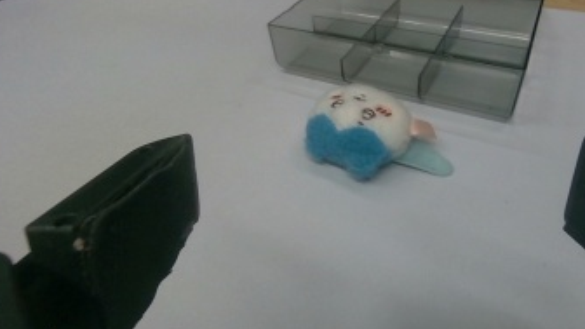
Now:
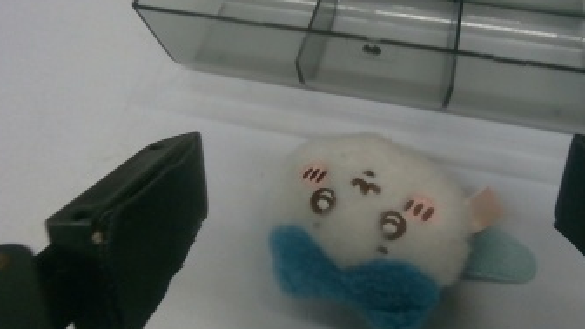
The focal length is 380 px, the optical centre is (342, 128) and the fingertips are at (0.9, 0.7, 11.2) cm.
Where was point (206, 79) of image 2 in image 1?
[291, 77]
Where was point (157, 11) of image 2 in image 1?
[279, 27]
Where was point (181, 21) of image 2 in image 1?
[290, 35]
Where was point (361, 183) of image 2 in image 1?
[358, 98]
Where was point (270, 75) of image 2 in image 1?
[327, 78]
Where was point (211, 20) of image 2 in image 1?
[306, 34]
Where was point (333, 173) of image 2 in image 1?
[345, 95]
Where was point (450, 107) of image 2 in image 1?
[425, 100]
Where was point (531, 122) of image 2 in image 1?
[470, 110]
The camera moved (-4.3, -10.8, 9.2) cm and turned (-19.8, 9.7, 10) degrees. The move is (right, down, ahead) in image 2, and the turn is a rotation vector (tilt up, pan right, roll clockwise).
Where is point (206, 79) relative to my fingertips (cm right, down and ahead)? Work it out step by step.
Match in image 1: (291, 77)
Lens distortion: small
With the camera's turn undone = (291, 77) rotated by (19.8, -9.7, -10) degrees = (191, -56)
Disparity in y = -56 - 79 = -135 px
Pixels from centre = -56 - 128 = -184 px
Depth = (focal length * move down - pixels from centre * move ahead) / disparity = (380 * (-10.8) - (-184) * 9.2) / (-135) = (-4104 - (-1692.8)) / (-135) = -2411.2 / (-135) = 17.9 cm
Right of the camera = (x - centre x) * depth / focal length = (206 - 342) * 17.9 / 380 = -6.4 cm
Down from the camera = (y - centre y) * depth / focal length = (79 - 128) * 17.9 / 380 = -2.3 cm
From the fingertips = (right, down, depth) - fingertips = (-6.4, -2.3, 17.9) - (0.9, 0.7, 11.2) = (-7.3, -3.0, 6.7) cm
Between the fingers? no
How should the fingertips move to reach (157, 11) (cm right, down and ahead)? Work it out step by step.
Match in image 1: (279, 27)
Lens distortion: small
With the camera's turn undone = (279, 27) rotated by (19.8, -9.7, -10) degrees = (158, -122)
Disparity in y = -122 - 11 = -133 px
Pixels from centre = -122 - 128 = -250 px
Depth = (focal length * move down - pixels from centre * move ahead) / disparity = (380 * (-10.8) - (-250) * 9.2) / (-133) = (-4104 - (-2300)) / (-133) = -1804 / (-133) = 13.6 cm
Right of the camera = (x - centre x) * depth / focal length = (157 - 342) * 13.6 / 380 = -6.6 cm
Down from the camera = (y - centre y) * depth / focal length = (11 - 128) * 13.6 / 380 = -4.2 cm
From the fingertips = (right, down, depth) - fingertips = (-6.6, -4.2, 13.6) - (0.9, 0.7, 11.2) = (-7.5, -4.9, 2.4) cm
Between the fingers? no
